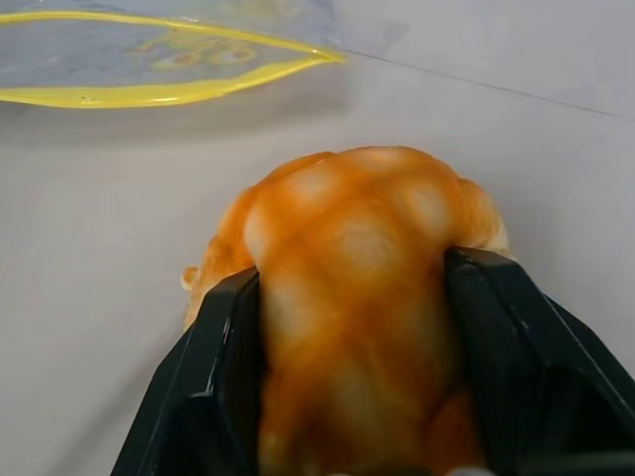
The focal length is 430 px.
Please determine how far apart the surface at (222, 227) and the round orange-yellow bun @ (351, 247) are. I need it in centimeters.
Approx. 4 cm.
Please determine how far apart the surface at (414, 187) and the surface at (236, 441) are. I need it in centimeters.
Approx. 6 cm.
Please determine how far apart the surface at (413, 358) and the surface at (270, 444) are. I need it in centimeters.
Approx. 3 cm.
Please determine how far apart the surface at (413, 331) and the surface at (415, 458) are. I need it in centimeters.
Approx. 2 cm.
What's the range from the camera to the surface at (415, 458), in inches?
Approx. 3 in.
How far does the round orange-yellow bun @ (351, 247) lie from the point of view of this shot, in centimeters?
Approx. 8 cm.
